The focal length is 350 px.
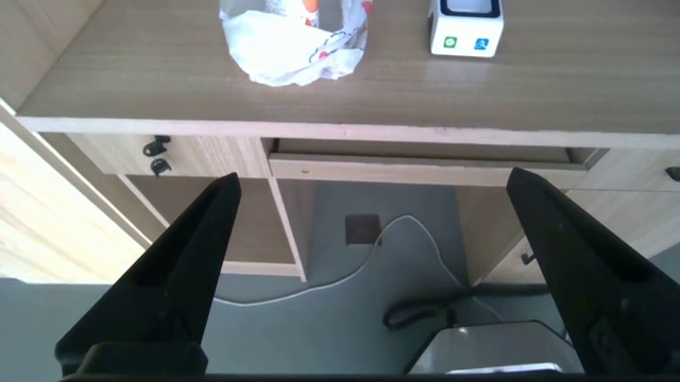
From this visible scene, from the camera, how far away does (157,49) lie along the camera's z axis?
22.16 inches

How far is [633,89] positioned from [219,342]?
3.511 feet

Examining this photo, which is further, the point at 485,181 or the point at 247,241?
the point at 247,241

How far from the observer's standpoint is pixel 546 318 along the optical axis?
1.04 metres

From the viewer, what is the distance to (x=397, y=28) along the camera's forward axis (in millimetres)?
590

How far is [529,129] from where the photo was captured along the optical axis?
455mm

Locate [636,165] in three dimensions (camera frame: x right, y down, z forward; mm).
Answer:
(448, -54, 529)

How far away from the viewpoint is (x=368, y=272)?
111.5 cm

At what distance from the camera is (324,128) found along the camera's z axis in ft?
1.55

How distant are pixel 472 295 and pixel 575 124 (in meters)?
0.73

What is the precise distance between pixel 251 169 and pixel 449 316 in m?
0.75

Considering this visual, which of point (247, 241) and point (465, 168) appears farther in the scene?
point (247, 241)

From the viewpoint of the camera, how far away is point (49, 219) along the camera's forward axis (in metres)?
0.71

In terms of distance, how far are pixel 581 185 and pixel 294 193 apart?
0.56m

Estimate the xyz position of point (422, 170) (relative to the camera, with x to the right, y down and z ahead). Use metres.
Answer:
(0.135, -0.048, 0.568)

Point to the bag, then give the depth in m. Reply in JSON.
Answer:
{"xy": [288, 42], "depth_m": 0.461}

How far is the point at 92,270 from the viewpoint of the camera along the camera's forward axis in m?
0.95

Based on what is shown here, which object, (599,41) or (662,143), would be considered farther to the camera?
(599,41)
